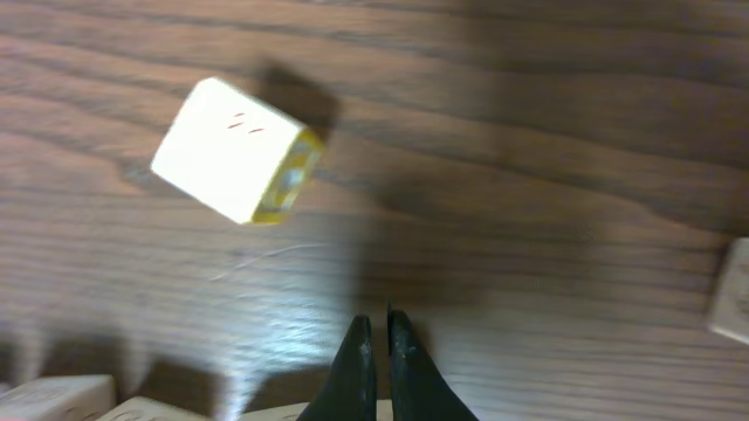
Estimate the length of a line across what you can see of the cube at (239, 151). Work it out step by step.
Actual span ≈ 3.1 cm
Edges: (209, 206), (266, 104)
Apparent span = √((266 - 209)² + (206 - 104)²) = 117 px
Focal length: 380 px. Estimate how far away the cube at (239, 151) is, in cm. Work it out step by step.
Distance from the camera = focal length · actual span / apparent span = 380 · 3.1 / 117 = 10.1 cm
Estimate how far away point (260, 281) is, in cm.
12.7
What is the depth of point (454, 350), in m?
0.121
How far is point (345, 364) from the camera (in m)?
0.069
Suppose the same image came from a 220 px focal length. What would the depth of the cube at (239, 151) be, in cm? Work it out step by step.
Distance from the camera = focal length · actual span / apparent span = 220 · 3.1 / 117 = 5.8 cm
